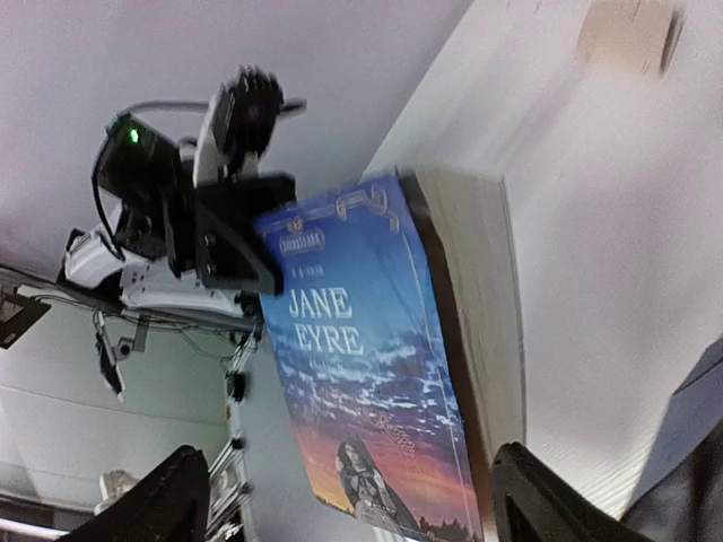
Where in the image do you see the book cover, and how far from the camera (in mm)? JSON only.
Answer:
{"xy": [373, 384], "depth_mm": 182}

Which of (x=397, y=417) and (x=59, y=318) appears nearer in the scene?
(x=397, y=417)

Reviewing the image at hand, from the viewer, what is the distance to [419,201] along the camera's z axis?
0.141 metres

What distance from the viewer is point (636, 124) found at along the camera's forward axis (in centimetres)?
26.8

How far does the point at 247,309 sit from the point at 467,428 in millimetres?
464

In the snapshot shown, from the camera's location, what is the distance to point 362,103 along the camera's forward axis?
0.609m

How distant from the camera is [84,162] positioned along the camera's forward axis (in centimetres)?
52.9

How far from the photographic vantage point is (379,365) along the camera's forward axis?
0.579 ft

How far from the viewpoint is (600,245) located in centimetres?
28.8

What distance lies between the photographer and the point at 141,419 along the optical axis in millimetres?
1646

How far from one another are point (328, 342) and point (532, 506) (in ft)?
0.467

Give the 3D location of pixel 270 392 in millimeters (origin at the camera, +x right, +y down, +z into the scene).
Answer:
(-169, 246, 759)

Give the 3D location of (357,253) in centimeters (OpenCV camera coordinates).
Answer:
(0.2, -0.8, 16.6)

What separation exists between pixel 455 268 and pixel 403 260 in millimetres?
21

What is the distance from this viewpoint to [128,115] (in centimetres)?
25.8

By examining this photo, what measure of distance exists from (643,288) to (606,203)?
0.084m

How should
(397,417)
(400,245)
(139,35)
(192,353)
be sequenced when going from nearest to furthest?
(400,245)
(397,417)
(139,35)
(192,353)

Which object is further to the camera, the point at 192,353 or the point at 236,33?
the point at 192,353
